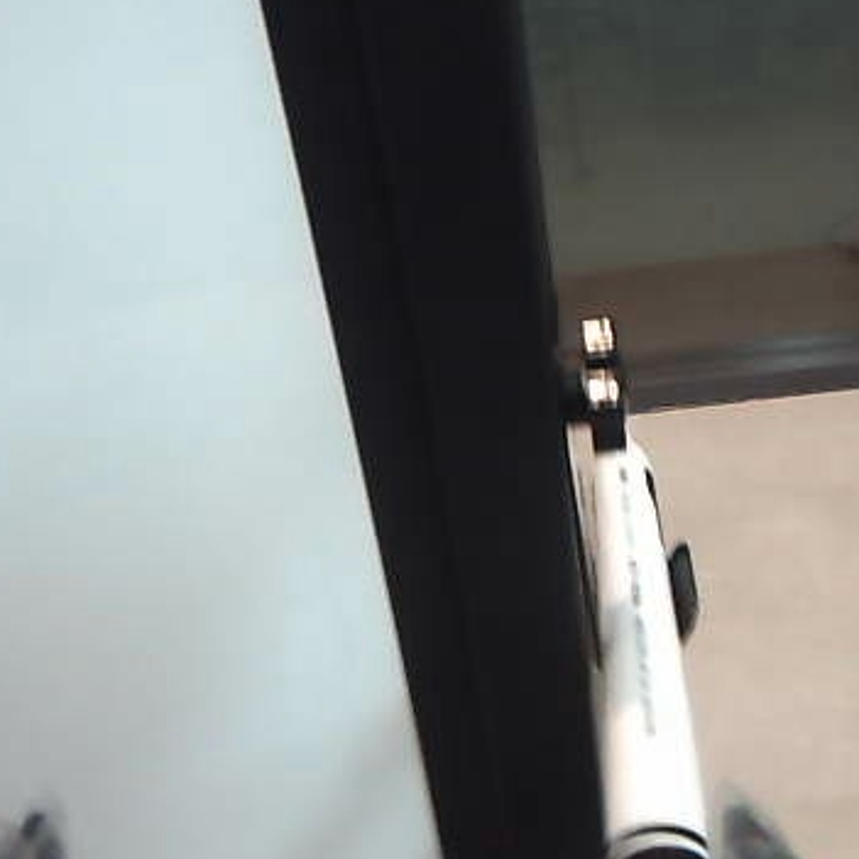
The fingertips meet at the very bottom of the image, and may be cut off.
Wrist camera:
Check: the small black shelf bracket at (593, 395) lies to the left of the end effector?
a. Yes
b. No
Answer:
b. No
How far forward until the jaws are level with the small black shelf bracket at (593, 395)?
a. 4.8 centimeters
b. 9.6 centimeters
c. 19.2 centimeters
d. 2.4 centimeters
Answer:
b. 9.6 centimeters
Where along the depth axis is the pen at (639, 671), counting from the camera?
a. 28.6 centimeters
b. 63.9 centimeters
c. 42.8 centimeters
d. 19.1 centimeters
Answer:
d. 19.1 centimeters
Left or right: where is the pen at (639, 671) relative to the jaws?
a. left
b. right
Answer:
b. right
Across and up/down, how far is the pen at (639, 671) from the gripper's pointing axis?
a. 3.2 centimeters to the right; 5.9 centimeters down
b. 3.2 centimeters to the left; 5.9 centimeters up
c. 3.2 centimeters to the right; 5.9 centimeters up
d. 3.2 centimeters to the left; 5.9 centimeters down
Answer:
a. 3.2 centimeters to the right; 5.9 centimeters down
